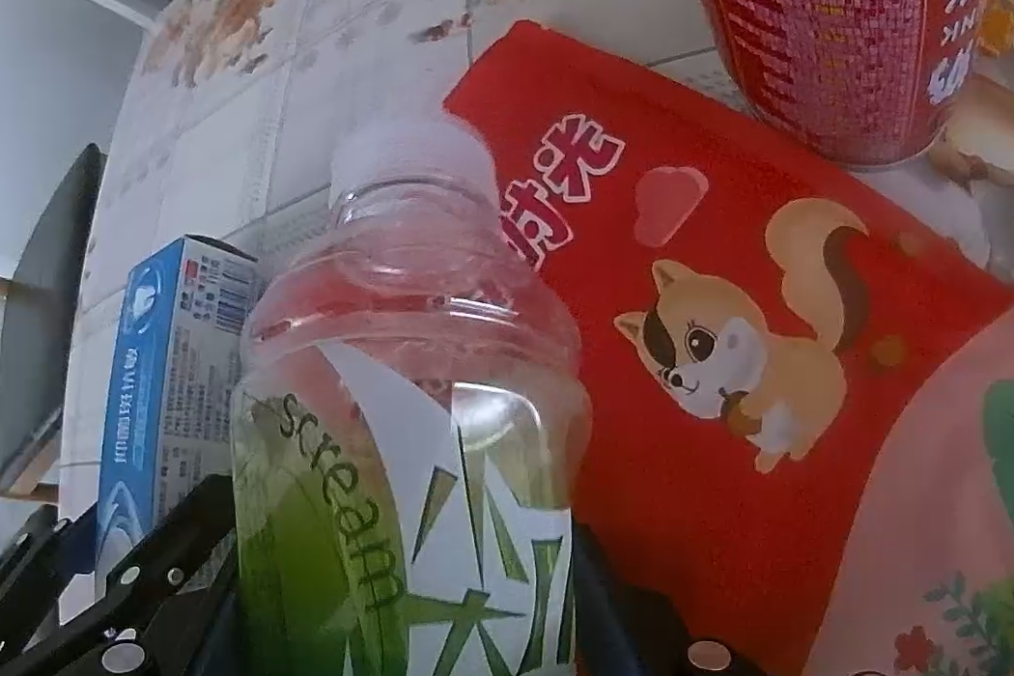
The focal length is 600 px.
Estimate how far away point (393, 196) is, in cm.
11.8
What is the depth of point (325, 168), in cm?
21.6
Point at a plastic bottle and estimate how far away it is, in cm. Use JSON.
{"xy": [408, 399], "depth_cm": 9.3}
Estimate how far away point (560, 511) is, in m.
0.100
